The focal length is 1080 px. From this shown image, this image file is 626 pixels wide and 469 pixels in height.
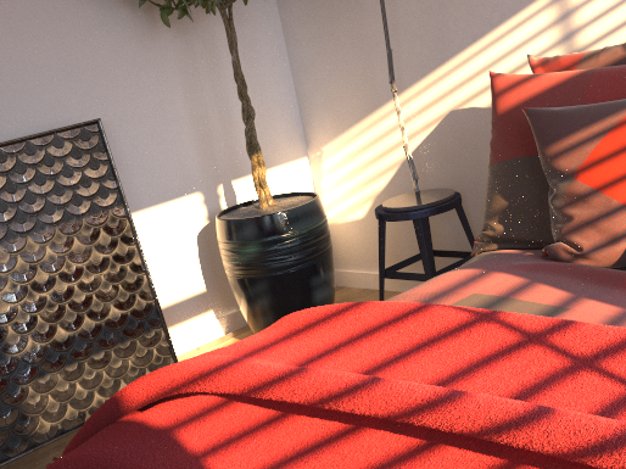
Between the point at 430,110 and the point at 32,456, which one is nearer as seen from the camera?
the point at 32,456

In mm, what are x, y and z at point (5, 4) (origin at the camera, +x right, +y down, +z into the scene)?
(-1085, -819, 3964)

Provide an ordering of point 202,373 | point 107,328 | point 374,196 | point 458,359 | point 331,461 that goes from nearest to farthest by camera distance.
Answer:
point 331,461
point 458,359
point 202,373
point 107,328
point 374,196

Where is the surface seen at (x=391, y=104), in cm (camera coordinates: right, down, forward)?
(32, -53, 441)

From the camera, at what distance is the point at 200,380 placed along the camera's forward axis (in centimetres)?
217

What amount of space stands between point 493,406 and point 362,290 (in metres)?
3.20

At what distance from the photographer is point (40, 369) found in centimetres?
381

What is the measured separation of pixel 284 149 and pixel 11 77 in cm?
127

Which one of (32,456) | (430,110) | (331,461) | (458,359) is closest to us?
(331,461)

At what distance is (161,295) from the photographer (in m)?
4.42

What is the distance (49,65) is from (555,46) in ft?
6.06

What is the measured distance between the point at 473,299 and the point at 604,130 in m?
0.66

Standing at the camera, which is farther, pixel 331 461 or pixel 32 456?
pixel 32 456

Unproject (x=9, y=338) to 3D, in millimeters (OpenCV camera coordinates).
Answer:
(-1013, 347, 3752)

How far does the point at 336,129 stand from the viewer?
4707 millimetres

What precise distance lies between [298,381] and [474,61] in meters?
2.34

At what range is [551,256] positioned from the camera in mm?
2738

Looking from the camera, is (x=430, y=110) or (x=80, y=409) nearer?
(x=80, y=409)

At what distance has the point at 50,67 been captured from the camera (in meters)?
4.08

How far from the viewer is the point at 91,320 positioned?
12.9ft

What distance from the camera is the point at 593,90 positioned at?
3034 mm

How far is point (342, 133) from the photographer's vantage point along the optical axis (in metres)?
4.68

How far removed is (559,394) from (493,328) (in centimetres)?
28
